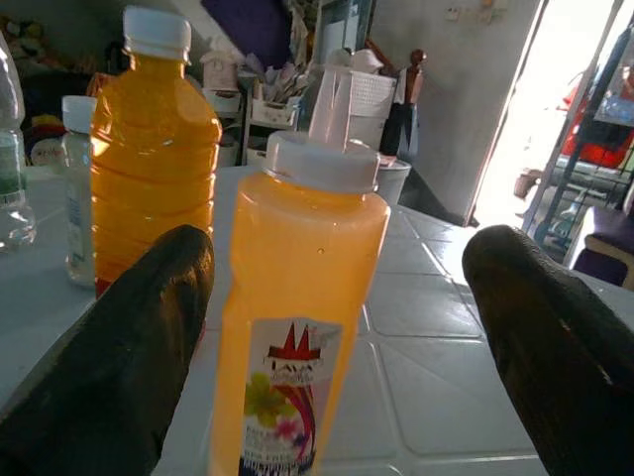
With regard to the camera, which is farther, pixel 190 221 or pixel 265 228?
pixel 190 221

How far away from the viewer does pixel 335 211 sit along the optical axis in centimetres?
11.8

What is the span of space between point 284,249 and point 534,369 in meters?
0.068

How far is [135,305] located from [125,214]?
0.142 meters

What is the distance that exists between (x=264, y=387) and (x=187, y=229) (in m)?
0.064

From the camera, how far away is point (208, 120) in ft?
0.647

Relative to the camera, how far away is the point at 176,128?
0.600 ft

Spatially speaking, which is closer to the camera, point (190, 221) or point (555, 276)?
point (555, 276)

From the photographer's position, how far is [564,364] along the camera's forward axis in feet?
0.215

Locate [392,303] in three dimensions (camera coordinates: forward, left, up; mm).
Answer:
(356, -68, -63)

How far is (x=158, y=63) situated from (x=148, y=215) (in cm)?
7.1

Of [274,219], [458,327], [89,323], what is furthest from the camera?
[458,327]

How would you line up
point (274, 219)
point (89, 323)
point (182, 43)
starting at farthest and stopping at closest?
1. point (182, 43)
2. point (274, 219)
3. point (89, 323)

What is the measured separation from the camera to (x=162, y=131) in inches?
7.10

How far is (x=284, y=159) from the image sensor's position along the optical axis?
11.9 centimetres

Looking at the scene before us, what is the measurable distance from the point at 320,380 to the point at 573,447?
0.279 feet

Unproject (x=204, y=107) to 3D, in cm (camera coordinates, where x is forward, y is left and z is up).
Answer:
(20.0, 5.6, 6.4)

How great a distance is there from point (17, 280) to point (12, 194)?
7.1cm

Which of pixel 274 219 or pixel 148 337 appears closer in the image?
pixel 148 337

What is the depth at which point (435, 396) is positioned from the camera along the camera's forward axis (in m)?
0.255

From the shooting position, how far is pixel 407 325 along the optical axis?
328 mm

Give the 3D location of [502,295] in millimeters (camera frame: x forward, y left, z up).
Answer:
(83, -39, -13)

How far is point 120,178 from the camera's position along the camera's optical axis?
18.4 cm
